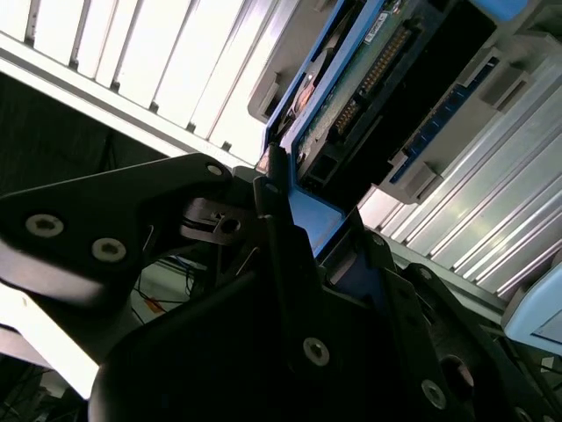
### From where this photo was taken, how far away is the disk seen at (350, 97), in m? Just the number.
0.125

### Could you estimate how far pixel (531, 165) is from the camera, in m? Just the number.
0.359

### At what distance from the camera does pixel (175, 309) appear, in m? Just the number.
0.070

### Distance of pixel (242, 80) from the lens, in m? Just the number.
0.325

